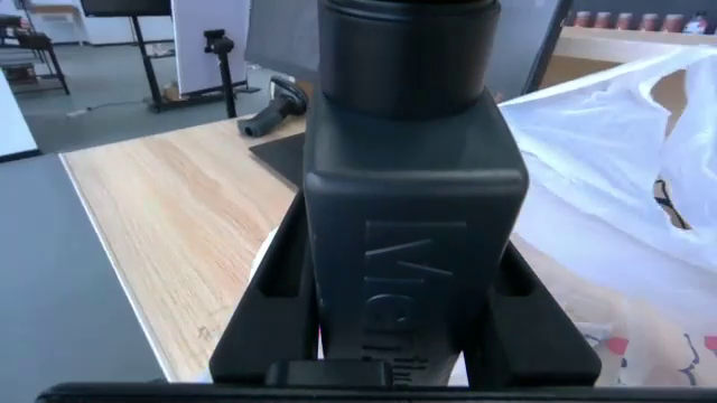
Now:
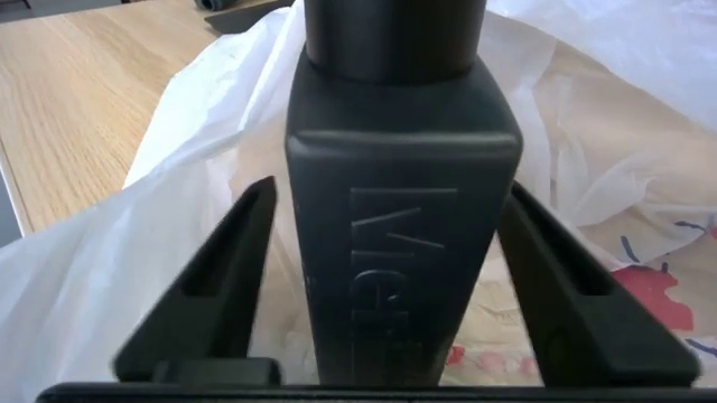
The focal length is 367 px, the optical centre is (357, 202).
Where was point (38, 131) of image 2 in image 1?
[138, 248]
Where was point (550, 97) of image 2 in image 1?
hidden
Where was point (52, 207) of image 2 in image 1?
[160, 311]
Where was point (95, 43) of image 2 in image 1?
[166, 167]
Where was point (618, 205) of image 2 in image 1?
hidden
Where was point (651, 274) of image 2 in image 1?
hidden
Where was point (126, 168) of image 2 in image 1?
[207, 283]
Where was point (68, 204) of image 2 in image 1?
[171, 309]
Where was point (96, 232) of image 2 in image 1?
[195, 331]
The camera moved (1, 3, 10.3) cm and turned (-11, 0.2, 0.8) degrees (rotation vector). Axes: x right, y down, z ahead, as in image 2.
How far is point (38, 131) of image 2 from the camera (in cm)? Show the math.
Same point in image 1: (138, 248)
Lens distortion: small
Without the rotation = (138, 248) rotated by (11, -0.2, -0.8) degrees = (138, 180)
Shift in x = 138 − 38 = 100 px
Pixels from centre = 138 − 357 = -219 px
Depth = (focal length × move right − pixels from centre × move ahead) / shift = (367 × 1 − (-219) × 10.3) / 100 = (367 − (-2255.7)) / 100 = 2622.7 / 100 = 26.2 cm
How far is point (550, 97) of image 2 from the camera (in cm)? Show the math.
Same point in image 1: hidden, so can't triangulate
Depth by eye ≈ 18.3 cm
